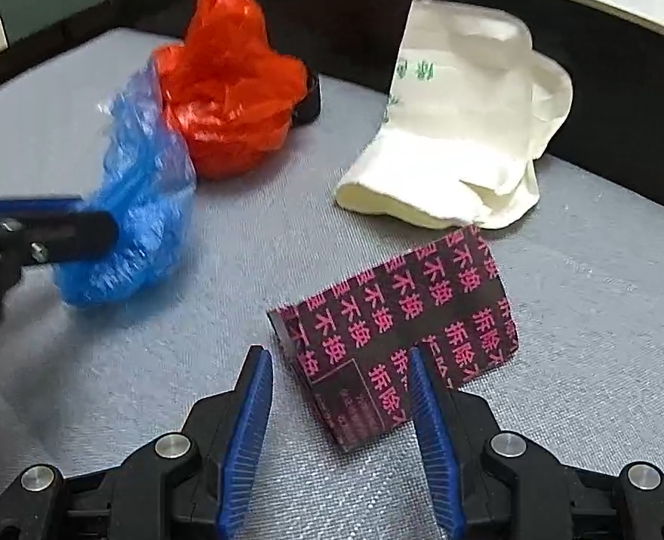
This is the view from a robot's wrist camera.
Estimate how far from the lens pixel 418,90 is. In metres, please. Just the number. 0.239
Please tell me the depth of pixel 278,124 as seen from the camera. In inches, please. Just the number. 8.5
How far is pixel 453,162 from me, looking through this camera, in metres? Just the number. 0.211
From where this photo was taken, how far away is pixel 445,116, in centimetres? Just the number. 23.5
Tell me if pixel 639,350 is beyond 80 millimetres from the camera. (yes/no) Yes.
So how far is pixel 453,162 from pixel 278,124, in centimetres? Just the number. 8.7
